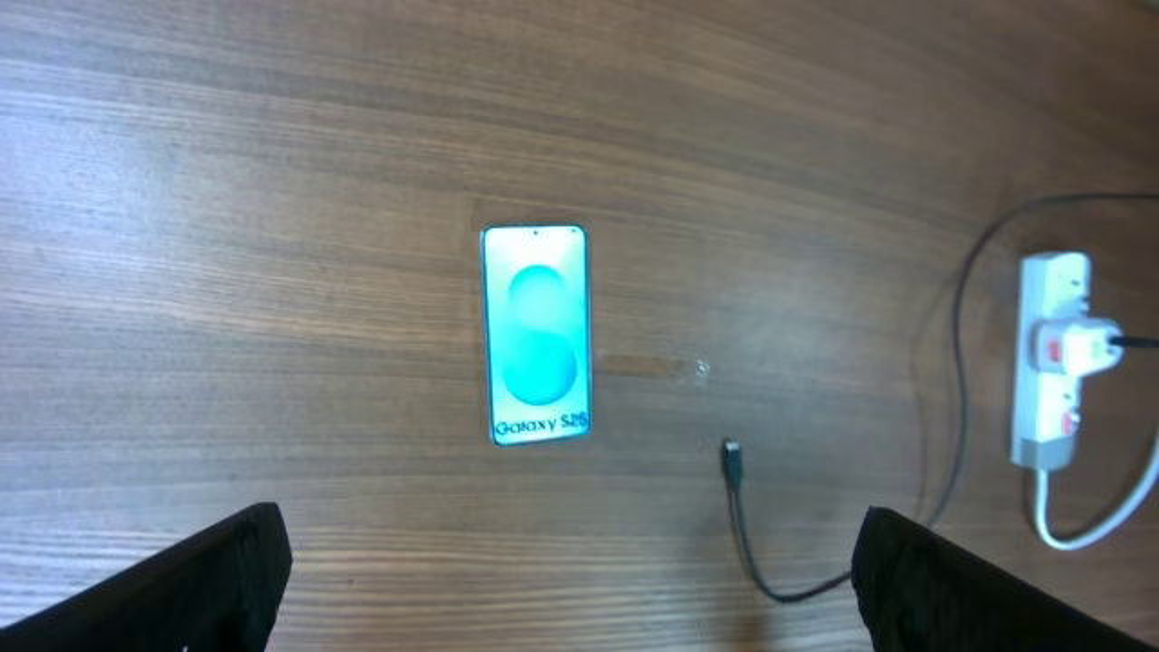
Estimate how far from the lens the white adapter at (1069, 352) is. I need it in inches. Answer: 19.5 in
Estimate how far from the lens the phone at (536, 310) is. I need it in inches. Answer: 15.3 in
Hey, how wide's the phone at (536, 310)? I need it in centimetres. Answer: 6.9 cm
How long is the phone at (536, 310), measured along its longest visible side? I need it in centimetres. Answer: 14.5 cm
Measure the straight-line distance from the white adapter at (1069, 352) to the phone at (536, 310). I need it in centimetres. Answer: 46.1 cm
